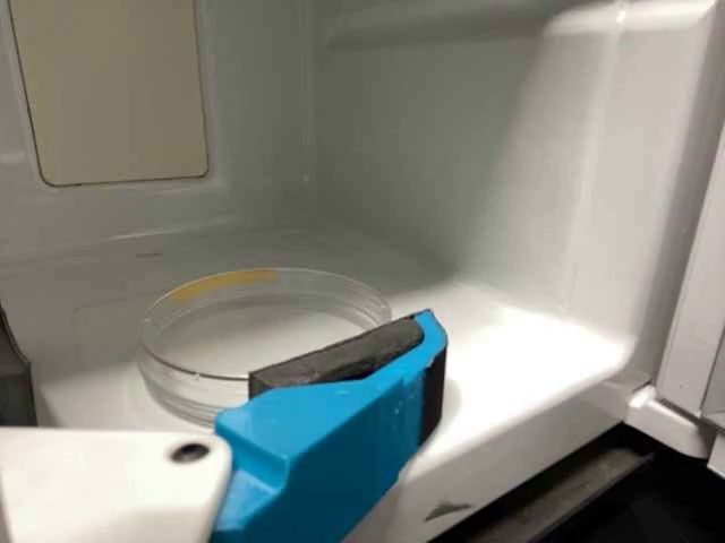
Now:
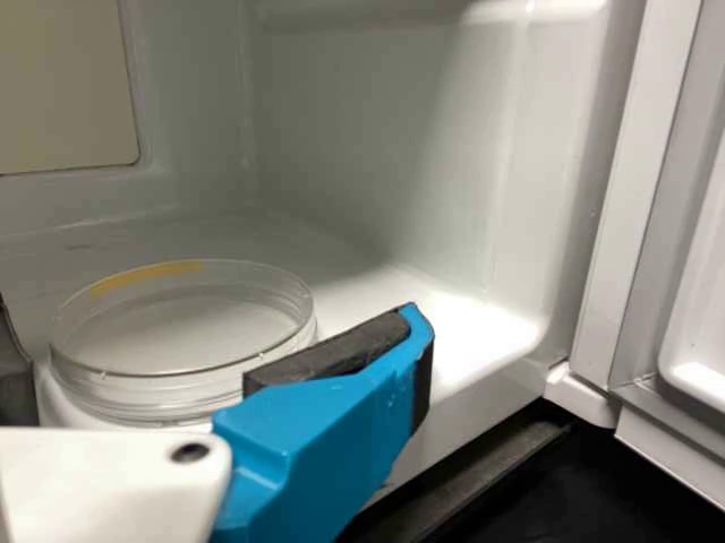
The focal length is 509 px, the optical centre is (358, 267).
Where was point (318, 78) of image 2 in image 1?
[386, 93]
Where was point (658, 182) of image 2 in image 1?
out of view
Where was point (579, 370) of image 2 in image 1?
[667, 394]
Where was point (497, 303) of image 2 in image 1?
[577, 322]
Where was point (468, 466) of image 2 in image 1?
[547, 492]
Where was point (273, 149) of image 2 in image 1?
[335, 164]
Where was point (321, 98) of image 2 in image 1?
[388, 113]
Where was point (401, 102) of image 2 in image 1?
[475, 115]
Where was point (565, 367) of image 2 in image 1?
[650, 390]
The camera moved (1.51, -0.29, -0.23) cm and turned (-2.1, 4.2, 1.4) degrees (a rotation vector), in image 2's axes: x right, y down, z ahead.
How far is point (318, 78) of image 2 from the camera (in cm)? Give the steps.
In image 1: (386, 93)
Lens distortion: small
Without the rotation = (386, 93) rotated by (2.1, -4.2, -1.4) degrees = (344, 72)
Shift in x = 344 - 318 = 26 px
Pixels from centre = 344 - 358 = -14 px
Depth = (focal length * move right - pixels from centre * move ahead) / shift = (509 * 1.51 - (-14) * (-0.23)) / 26 = (768.59 - 3.22) / 26 = 765.37 / 26 = 29.4 cm
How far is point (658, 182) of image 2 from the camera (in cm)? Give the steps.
In image 1: out of view, so can't triangulate
Depth by eye: about 17.0 cm
